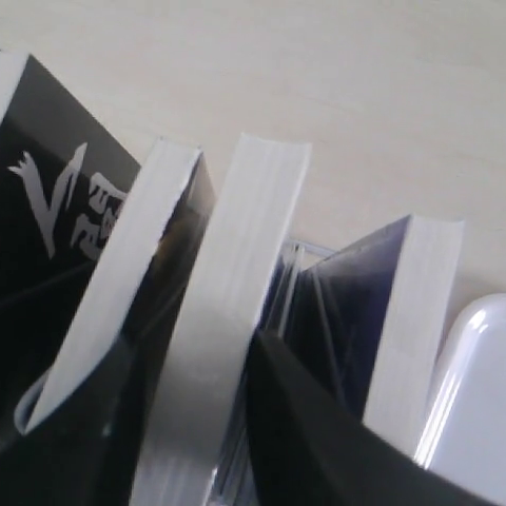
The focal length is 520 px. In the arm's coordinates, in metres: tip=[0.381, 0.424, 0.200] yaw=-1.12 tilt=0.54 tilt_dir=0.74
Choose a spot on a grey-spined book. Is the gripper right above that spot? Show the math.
Grey-spined book: pixel (256, 221)
Going straight down, the gripper lands at: (199, 369)
Gap right in the picture ≈ 0.013 m
Gap up in the picture ≈ 0.034 m
Picture right, in the arm's axes = (cos(yaw), sin(yaw)) = (cos(-1.12), sin(-1.12)) = (0.436, -0.900)
Picture up, in the arm's axes = (-sin(yaw), cos(yaw)) = (0.900, 0.436)
Move = gap right × picture right + gap up × picture up = 0.013 × (0.436, -0.900) + 0.034 × (0.900, 0.436) = (0.036, 0.003) m
New position = tip + move = (0.381, 0.424) + (0.036, 0.003) = (0.417, 0.427) m
Length of the move = √(0.036² + 0.003²) = 0.036 m
Lined up (within 0.02 m)? 0.036 ≥ 0.02, so no
